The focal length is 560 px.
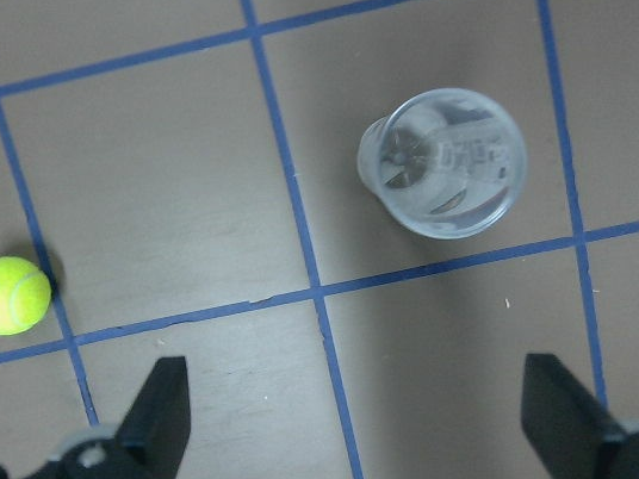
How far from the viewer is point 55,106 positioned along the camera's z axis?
0.483m

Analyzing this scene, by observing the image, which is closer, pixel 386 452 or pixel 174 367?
pixel 174 367

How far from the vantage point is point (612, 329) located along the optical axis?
1.688ft

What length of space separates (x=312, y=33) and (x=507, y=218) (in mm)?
234

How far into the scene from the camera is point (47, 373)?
53.0cm

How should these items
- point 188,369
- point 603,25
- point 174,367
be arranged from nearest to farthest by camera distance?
point 174,367 → point 603,25 → point 188,369

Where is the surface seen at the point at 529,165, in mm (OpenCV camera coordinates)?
(184, -65, 488)

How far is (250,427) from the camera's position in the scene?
1.764ft

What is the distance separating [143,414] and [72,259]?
438 mm

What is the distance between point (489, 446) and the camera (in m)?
0.538

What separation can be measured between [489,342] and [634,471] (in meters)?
0.441

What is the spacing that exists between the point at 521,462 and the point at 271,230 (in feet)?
1.077

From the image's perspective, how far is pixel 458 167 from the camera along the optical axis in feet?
1.344

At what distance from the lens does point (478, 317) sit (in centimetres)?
51.4

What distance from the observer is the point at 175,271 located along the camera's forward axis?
510 millimetres

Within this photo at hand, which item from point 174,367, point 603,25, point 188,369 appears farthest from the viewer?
point 188,369

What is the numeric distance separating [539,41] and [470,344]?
0.273 metres

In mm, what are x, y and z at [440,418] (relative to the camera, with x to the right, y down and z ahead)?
(115, 170, 533)

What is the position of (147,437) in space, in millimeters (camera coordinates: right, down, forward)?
(-34, 39, 110)

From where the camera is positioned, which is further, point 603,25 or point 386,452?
point 386,452

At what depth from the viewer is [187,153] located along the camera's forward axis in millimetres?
489

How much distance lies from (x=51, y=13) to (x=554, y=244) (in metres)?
0.481

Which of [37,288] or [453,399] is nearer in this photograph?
[37,288]
